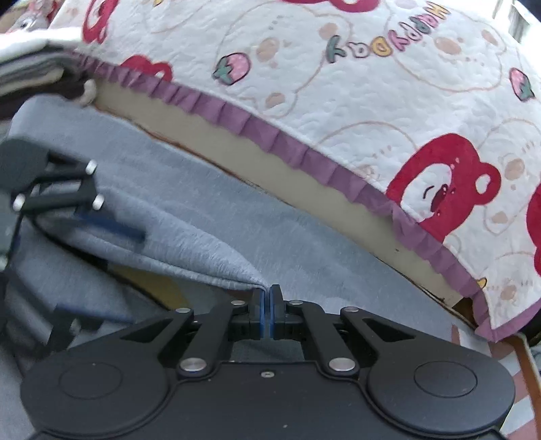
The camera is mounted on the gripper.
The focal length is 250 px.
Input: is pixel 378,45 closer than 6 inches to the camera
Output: No
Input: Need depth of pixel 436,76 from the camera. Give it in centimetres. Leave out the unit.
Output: 27
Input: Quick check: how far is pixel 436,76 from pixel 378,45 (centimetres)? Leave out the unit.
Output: 10
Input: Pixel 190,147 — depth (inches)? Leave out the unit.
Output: 20
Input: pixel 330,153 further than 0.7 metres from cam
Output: No
